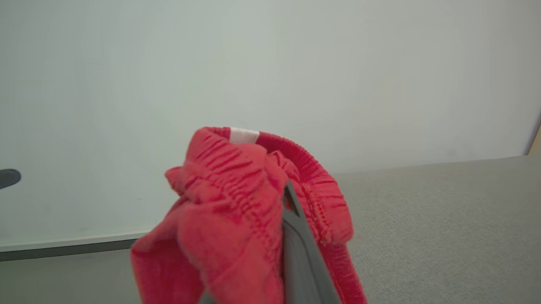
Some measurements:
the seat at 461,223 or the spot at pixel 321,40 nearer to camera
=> Closer: the seat at 461,223
